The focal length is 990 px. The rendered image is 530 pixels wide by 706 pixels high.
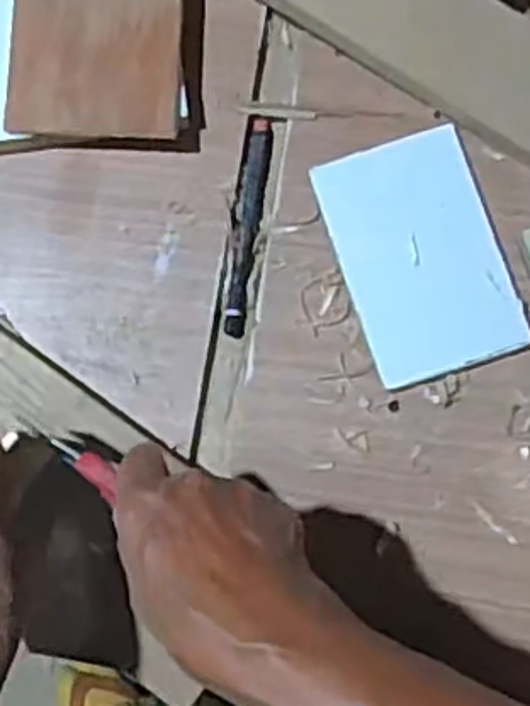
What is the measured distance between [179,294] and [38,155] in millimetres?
108

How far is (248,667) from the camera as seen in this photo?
34.1 cm

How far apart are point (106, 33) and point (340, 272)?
0.175 m

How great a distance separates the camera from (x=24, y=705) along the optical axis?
1.229m

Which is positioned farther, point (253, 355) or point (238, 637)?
point (253, 355)

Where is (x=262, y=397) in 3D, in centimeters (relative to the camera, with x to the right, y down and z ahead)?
(-0.1, 2.3, 50.8)

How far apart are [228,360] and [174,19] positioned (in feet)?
0.594

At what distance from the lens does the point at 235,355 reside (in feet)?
1.710

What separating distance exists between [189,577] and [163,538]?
0.020 metres

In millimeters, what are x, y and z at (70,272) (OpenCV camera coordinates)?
(-104, -43, 522)

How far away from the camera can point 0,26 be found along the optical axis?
1.688ft

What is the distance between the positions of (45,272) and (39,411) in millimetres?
78

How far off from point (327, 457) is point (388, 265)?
10.4 centimetres

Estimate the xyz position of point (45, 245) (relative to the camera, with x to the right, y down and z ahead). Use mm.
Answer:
(-118, -58, 524)

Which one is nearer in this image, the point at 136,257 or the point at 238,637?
the point at 238,637

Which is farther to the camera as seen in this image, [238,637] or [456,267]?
[456,267]

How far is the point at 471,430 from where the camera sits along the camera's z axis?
1.652 feet

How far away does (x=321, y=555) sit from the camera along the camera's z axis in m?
0.501

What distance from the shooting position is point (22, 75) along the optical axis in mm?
511

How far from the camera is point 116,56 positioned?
1.674ft

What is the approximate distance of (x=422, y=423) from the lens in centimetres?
50.5
